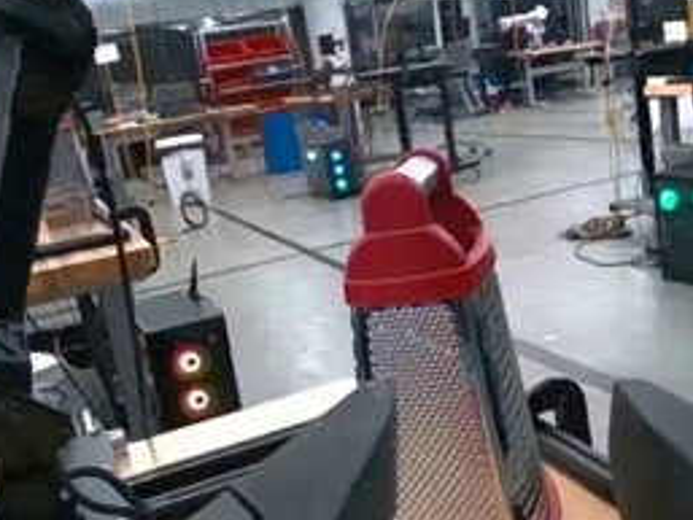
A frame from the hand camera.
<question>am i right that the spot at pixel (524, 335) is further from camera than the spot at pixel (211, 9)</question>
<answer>no</answer>
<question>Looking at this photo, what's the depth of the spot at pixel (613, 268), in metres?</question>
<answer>3.92 m</answer>
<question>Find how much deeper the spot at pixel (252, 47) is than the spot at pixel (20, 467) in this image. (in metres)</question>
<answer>5.20 m</answer>
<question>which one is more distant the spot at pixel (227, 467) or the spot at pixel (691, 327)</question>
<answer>the spot at pixel (691, 327)</answer>
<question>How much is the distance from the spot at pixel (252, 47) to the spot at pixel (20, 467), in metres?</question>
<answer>5.43 m</answer>
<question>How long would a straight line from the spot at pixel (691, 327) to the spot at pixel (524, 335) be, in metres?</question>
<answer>0.62 m</answer>
